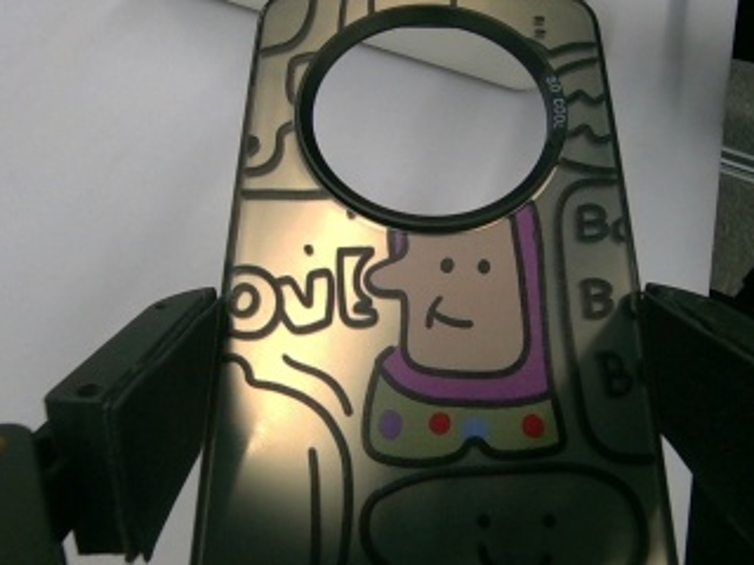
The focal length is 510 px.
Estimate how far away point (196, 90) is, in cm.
27.6
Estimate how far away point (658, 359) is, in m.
0.082
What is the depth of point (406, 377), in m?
0.082
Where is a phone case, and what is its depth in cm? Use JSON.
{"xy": [432, 431], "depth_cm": 7.9}
